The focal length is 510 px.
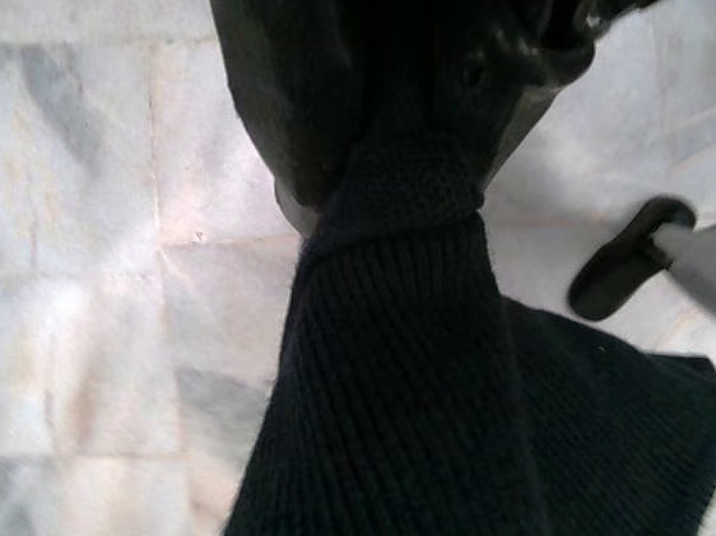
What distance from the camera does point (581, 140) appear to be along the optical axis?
60.9cm

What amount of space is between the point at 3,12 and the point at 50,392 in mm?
509

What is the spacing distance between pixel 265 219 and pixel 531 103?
2.052ft

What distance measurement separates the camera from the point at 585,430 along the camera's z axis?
0.08 m

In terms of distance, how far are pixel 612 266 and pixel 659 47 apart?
0.26 meters

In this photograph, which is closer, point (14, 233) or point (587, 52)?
point (587, 52)

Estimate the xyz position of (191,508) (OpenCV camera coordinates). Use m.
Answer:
(-0.239, 0.345, 0.712)

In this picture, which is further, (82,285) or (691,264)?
(82,285)

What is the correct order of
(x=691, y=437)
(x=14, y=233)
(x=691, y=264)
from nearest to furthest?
(x=691, y=437) < (x=691, y=264) < (x=14, y=233)

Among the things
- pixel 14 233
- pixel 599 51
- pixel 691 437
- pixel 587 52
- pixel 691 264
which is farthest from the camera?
pixel 14 233

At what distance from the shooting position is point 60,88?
661 mm

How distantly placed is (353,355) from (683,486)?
0.233 feet

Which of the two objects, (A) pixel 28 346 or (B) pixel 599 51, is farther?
(A) pixel 28 346

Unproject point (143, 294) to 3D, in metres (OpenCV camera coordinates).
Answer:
(-0.290, 0.036, 0.681)

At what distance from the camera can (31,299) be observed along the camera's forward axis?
0.69m

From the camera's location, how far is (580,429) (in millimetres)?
82

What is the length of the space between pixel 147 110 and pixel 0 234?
10.49 inches

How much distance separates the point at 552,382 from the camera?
0.270 ft

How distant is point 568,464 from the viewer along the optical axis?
79 millimetres

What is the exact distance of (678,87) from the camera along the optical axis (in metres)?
0.60

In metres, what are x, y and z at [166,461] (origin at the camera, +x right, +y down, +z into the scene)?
(-0.272, 0.274, 0.706)

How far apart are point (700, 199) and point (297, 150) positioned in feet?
2.25

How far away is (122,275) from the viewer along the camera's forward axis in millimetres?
679
